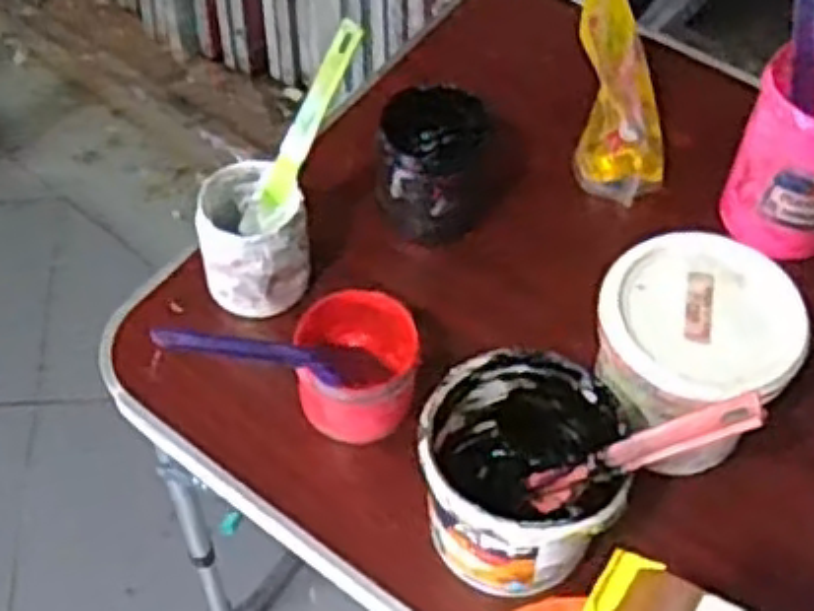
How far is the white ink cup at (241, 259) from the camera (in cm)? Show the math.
Endpoints: (252, 160), (252, 319)
Real span ≈ 12.4 cm
Apparent span = 319 - 160 = 159 px
Focal length ≈ 1140 px
Distance = focal length · real span / apparent span = 1140 · 12.4 / 159 = 88.9 cm
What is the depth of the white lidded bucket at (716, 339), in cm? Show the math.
Endpoints: (695, 230), (695, 474)
Real span ≈ 16.8 cm
Apparent span = 474 - 230 = 244 px
Distance = focal length · real span / apparent span = 1140 · 16.8 / 244 = 78.5 cm
